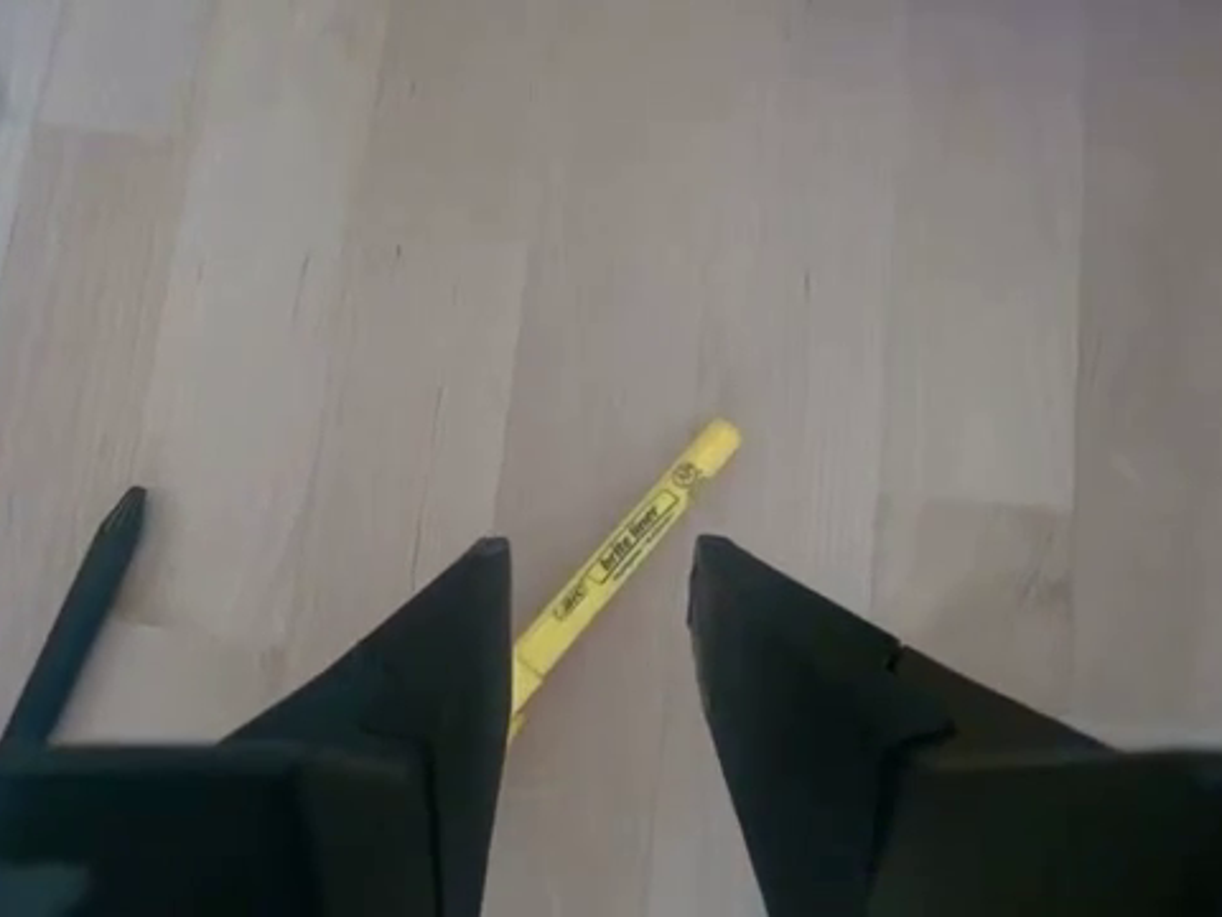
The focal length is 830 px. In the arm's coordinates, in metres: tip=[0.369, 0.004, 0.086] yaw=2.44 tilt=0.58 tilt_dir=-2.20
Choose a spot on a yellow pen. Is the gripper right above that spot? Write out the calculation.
Yellow pen: pixel (627, 559)
Going straight down, the gripper lands at: (586, 617)
Error right in the picture ≈ 0.010 m
Error up in the picture ≈ 0.013 m
Picture right, in the arm's axes = (cos(yaw), sin(yaw)) = (cos(2.44), sin(2.44)) = (-0.764, 0.645)
Picture up, in the arm's axes = (-sin(yaw), cos(yaw)) = (-0.645, -0.764)
Move = error right · picture right + error up · picture up = 0.010 · (-0.764, 0.645) + 0.013 · (-0.645, -0.764) = (-0.016, -0.003) m
Target = tip + move = (0.369, 0.004) + (-0.016, -0.003) = (0.353, 0.001) m
Length of the move = √((-0.016)² + (-0.003)²) = 0.016 m
Lined up (within 0.02 m)? 0.016 < 0.02, so yes
